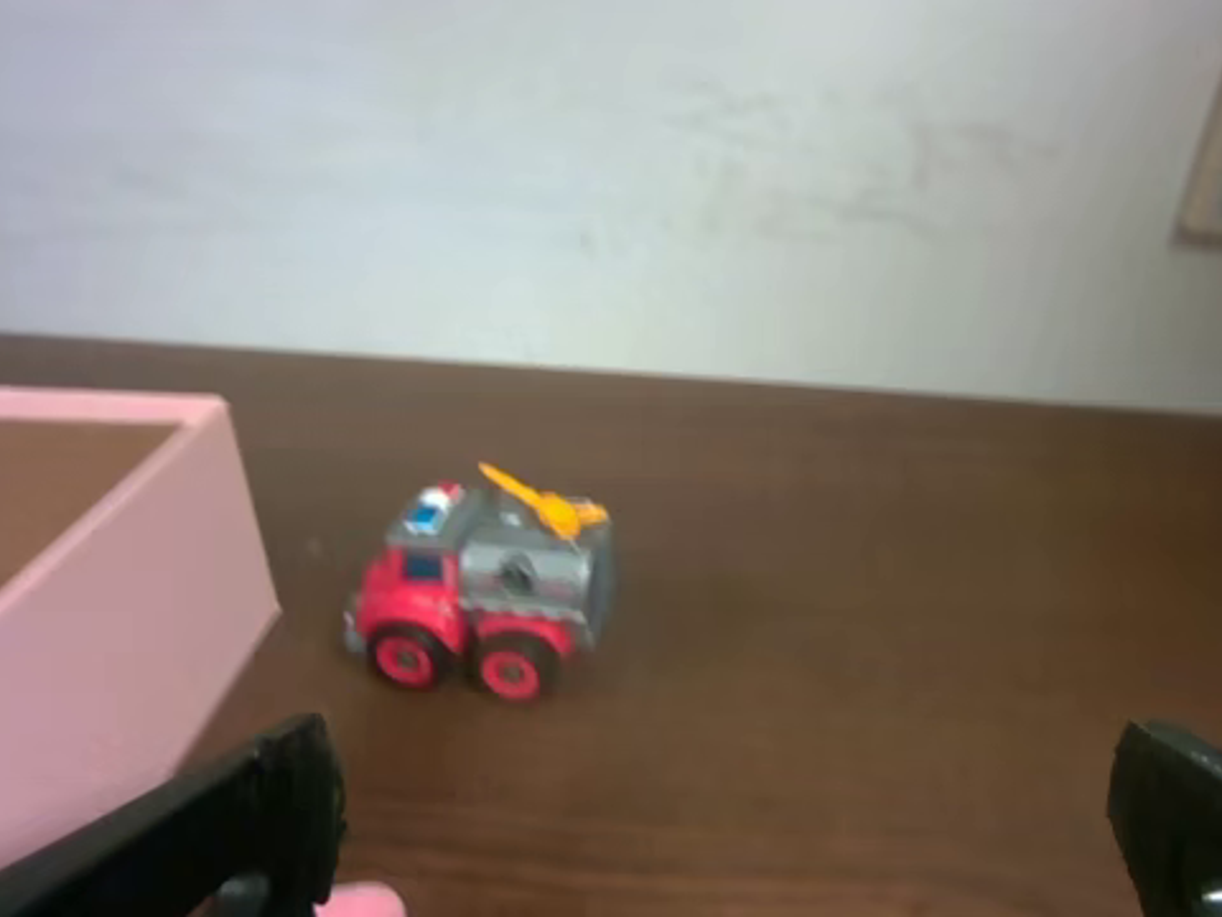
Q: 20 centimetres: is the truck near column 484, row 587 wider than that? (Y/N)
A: N.
